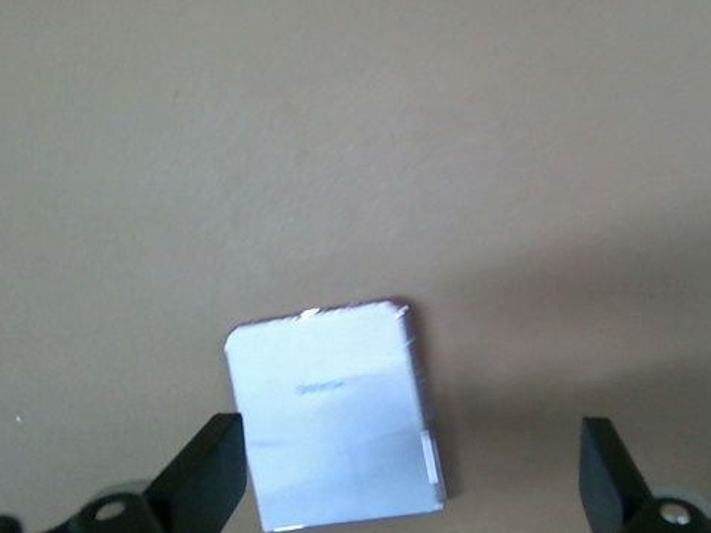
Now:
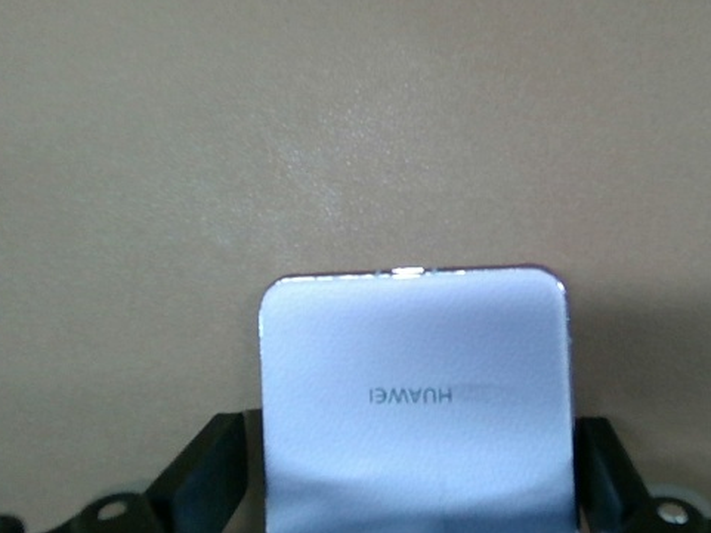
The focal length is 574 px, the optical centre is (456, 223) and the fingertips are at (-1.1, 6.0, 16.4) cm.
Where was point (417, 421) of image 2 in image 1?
[325, 402]
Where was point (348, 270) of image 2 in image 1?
[275, 316]
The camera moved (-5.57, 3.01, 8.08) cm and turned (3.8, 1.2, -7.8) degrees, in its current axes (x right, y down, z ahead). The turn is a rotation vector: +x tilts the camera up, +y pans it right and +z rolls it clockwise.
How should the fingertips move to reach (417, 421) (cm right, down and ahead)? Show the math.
Match in image 1: (325, 402)
Lens distortion: small
Corrected for the turn = (325, 402) rotated by (-3.8, -1.2, 7.8) degrees = (283, 425)
Shift in x = 283 - 417 = -134 px
Pixels from centre = 283 - 456 = -173 px
Depth = (focal length * move right - pixels from centre * move ahead) / shift = (574 * (-5.57) - (-173) * 8.08) / (-134) = (-3197.18 - (-1397.84)) / (-134) = -1799.34 / (-134) = 13.4 cm
Right of the camera = (x - centre x) * depth / focal length = (417 - 456) * 13.4 / 574 = -0.9 cm
Down from the camera = (y - centre y) * depth / focal length = (421 - 223) * 13.4 / 574 = 4.6 cm
From the fingertips = (right, down, depth) - fingertips = (-0.9, 4.6, 13.4) - (-1.1, 6.0, 16.4) = (0.2, -1.4, -3.0) cm
Is that point where the fingertips would close? maybe
